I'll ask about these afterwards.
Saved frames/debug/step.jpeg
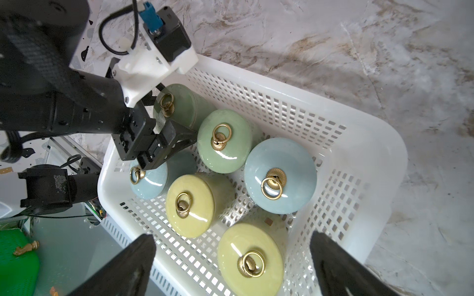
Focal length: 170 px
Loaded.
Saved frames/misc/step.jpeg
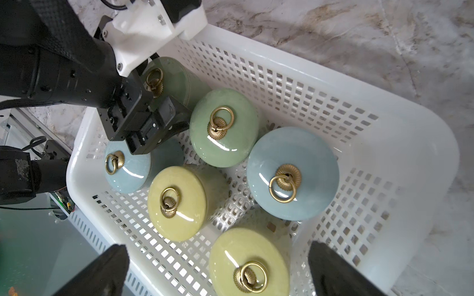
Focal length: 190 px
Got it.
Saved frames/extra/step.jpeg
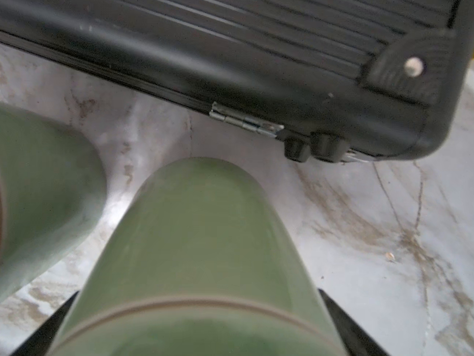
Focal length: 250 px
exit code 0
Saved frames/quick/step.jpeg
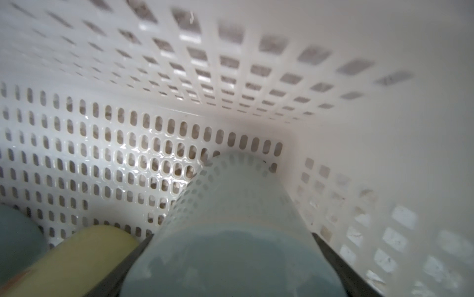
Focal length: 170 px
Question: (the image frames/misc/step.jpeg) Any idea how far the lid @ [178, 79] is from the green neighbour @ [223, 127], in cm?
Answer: approx. 8.0 cm

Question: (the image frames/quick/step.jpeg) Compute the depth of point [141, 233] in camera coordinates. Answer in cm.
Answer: approx. 15.0 cm

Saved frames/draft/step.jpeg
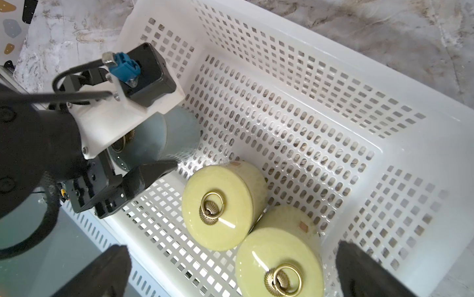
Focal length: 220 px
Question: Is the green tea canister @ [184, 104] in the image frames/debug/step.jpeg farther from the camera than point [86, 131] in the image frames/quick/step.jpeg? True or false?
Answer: true

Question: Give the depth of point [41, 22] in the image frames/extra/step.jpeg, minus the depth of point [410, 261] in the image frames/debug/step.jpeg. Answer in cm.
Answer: -13.1 cm

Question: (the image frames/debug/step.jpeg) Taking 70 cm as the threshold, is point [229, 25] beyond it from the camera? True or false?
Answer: false

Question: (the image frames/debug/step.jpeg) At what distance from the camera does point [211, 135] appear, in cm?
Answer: approx. 21.4 cm

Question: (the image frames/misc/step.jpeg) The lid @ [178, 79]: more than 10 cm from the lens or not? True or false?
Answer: true

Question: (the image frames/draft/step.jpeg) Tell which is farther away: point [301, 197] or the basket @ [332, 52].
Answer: point [301, 197]

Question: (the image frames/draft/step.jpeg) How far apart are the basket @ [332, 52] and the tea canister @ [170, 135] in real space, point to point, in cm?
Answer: approx. 18.0 cm

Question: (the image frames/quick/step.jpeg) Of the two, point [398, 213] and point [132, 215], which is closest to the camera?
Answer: point [398, 213]

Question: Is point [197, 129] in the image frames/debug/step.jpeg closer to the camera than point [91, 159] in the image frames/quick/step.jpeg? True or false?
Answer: false

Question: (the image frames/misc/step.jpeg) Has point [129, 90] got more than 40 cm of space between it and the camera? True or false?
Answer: false

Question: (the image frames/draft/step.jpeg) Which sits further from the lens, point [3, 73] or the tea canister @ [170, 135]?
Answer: point [3, 73]

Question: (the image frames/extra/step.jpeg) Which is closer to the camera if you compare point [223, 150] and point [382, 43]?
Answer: point [382, 43]

